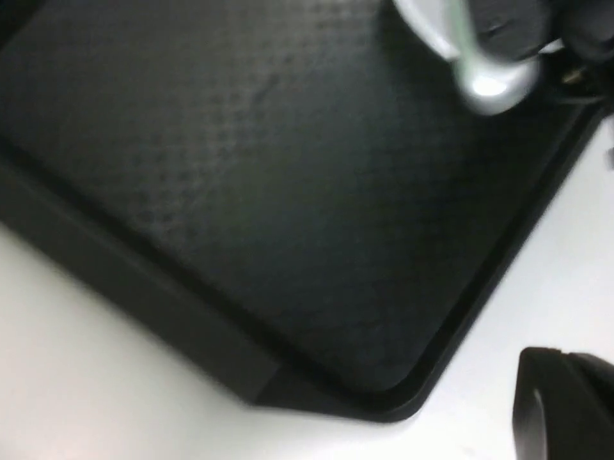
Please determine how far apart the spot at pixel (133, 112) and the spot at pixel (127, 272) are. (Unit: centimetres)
8.7 centimetres.

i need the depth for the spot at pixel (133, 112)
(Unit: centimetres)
30.5 centimetres.

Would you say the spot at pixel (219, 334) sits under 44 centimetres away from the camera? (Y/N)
Y.

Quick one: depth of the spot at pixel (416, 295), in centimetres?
30.1 centimetres.

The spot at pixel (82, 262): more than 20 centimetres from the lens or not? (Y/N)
Y.

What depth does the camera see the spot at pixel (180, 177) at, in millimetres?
300 millimetres.

